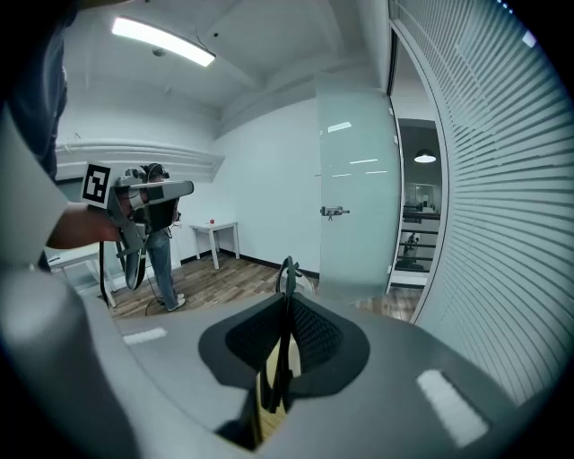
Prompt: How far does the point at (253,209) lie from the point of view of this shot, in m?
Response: 2.157

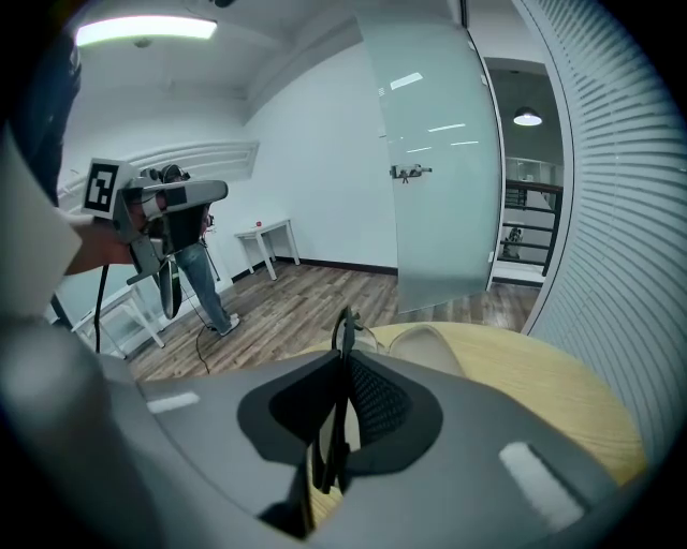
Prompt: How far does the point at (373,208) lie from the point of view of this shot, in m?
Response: 1.557

